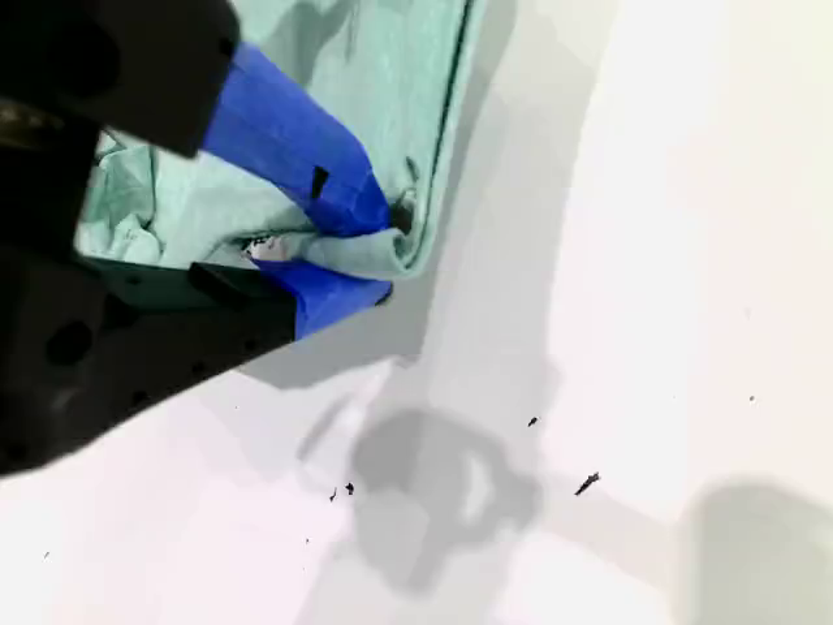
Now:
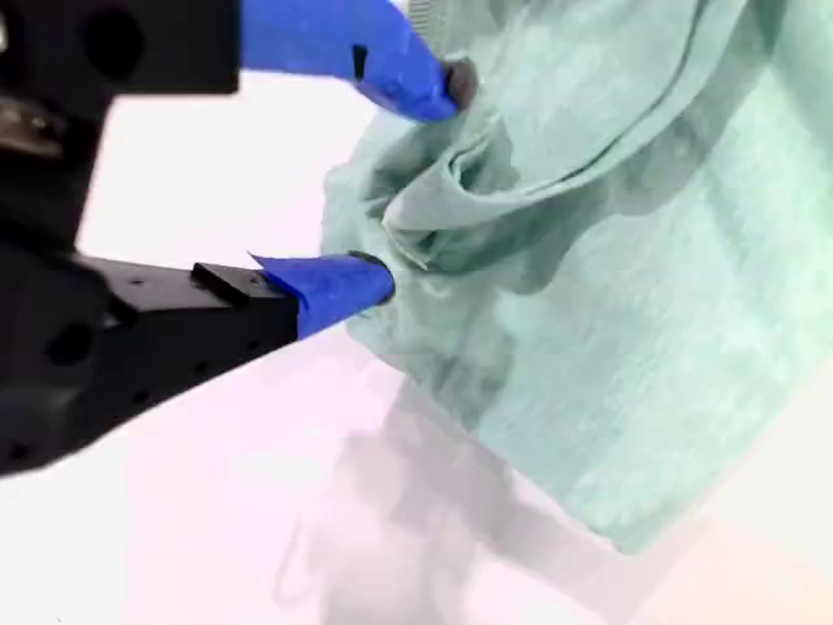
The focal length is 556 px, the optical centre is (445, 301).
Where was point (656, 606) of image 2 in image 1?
[207, 419]
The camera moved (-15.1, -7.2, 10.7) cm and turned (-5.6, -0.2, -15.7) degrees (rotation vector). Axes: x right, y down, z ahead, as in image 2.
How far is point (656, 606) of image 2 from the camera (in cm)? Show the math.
In image 1: (207, 419)
Lens distortion: too large to triangulate
Depth ≈ 12.7 cm
